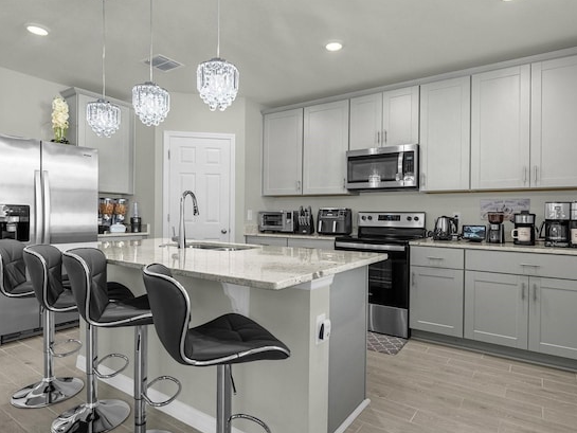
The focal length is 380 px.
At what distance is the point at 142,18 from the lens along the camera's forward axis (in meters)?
2.81

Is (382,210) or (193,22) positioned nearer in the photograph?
(193,22)

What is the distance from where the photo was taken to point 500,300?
301 cm

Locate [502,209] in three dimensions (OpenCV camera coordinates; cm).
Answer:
(207, -7, 362)

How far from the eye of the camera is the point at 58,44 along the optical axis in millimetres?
3283

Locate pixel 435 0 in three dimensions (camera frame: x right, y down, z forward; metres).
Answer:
(0.97, -1.43, 2.50)

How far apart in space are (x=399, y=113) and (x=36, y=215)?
3.59m

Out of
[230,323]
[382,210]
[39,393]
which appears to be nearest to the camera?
[230,323]

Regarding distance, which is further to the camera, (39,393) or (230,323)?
(39,393)

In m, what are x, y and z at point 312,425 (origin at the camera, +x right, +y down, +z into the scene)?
(0.11, 0.92, 1.66)

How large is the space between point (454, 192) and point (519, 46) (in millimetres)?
1364

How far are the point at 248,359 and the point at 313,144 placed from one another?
139 inches

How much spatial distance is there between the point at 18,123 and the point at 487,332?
16.0 feet

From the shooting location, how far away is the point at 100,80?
412 cm

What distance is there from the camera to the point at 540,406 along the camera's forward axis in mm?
2245

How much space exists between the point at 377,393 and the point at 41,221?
3.14 m

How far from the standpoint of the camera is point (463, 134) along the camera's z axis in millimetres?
3544

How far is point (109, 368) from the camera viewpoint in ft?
8.49

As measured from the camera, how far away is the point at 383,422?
205 centimetres

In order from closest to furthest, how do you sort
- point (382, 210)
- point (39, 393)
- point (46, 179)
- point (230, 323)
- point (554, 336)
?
1. point (230, 323)
2. point (39, 393)
3. point (554, 336)
4. point (46, 179)
5. point (382, 210)

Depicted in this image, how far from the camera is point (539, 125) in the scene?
3.16 meters

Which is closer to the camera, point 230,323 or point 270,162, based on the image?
point 230,323

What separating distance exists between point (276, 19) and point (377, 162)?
1810 millimetres
